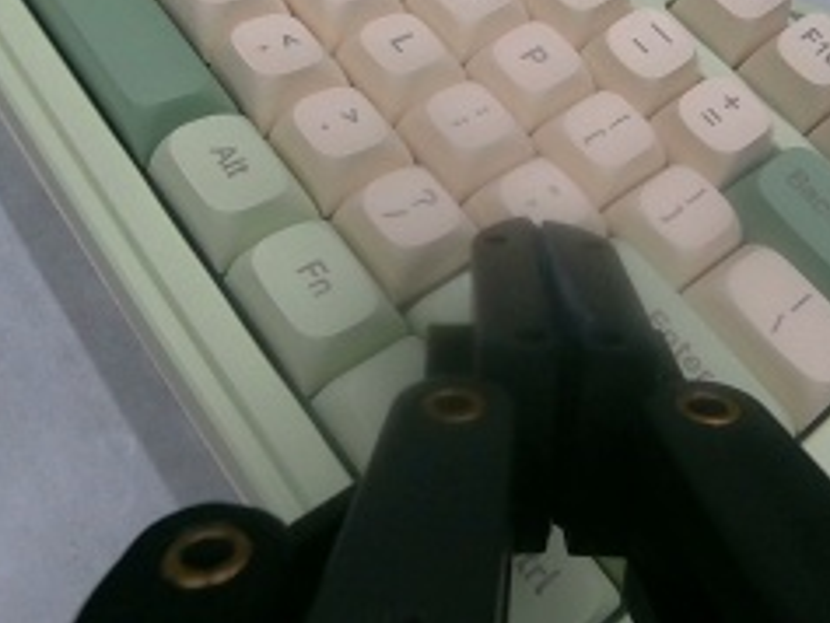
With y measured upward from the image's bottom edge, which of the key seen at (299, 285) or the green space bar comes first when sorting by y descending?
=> the green space bar
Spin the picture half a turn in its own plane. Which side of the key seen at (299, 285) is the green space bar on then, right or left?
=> right
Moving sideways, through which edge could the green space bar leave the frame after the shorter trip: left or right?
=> left
